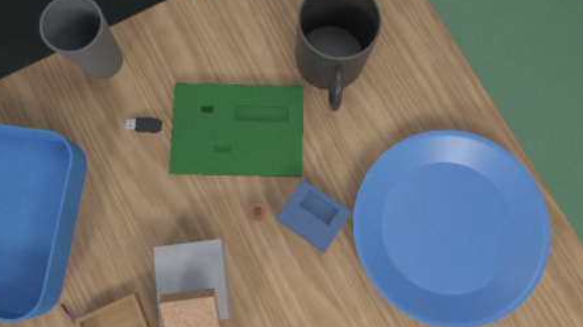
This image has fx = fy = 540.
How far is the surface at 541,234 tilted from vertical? 63 degrees.
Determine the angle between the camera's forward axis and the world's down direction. 10 degrees.
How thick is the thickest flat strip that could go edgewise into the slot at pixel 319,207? 2 cm.
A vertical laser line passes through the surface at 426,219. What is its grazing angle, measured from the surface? 90 degrees.
